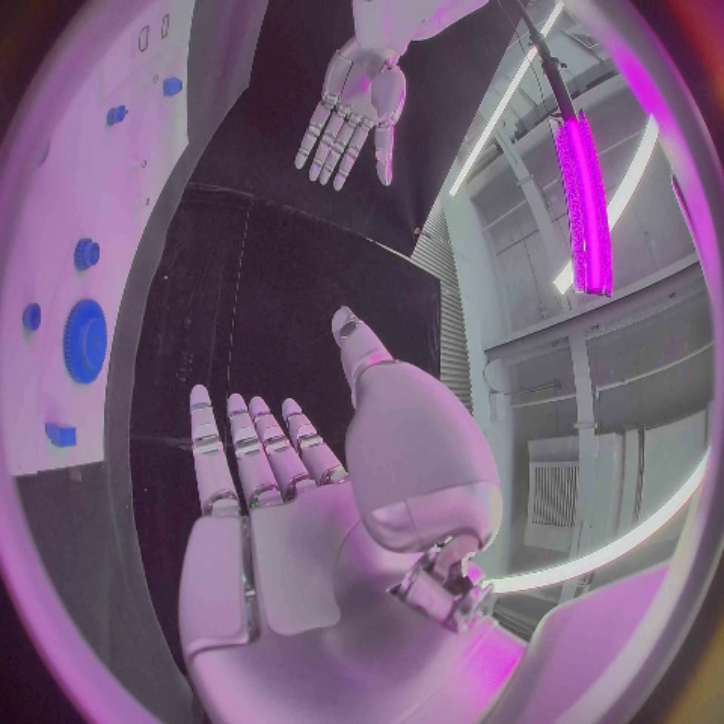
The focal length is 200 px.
1. depth from camera for point [239, 183]
66cm
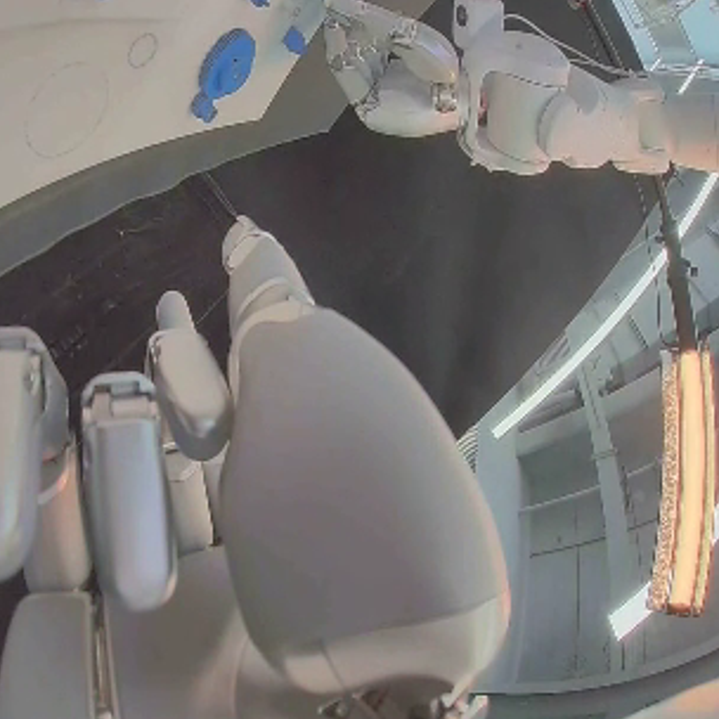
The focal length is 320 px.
2. depth from camera for point [67, 79]
10cm
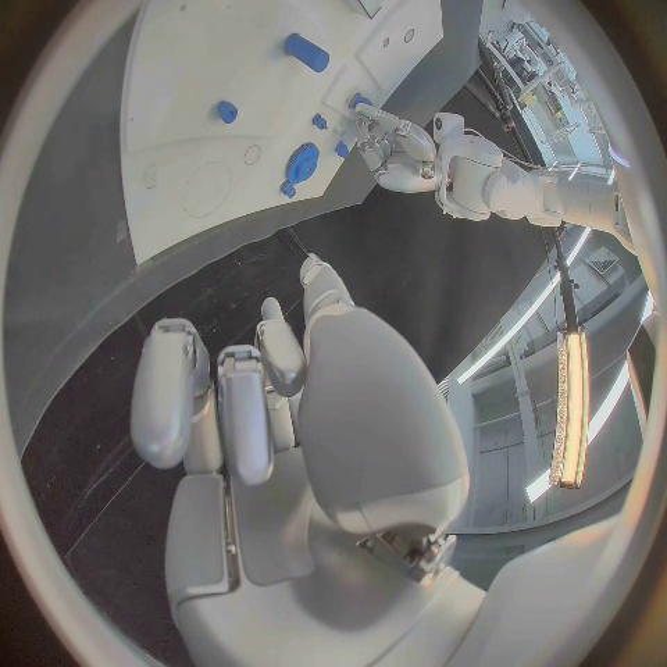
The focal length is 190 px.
3. depth from camera for point [225, 182]
17cm
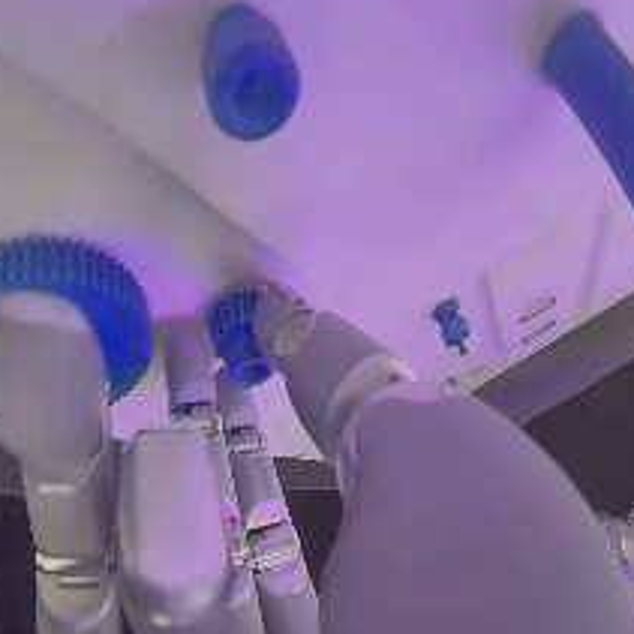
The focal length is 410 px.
4. depth from camera for point [503, 380]
34cm
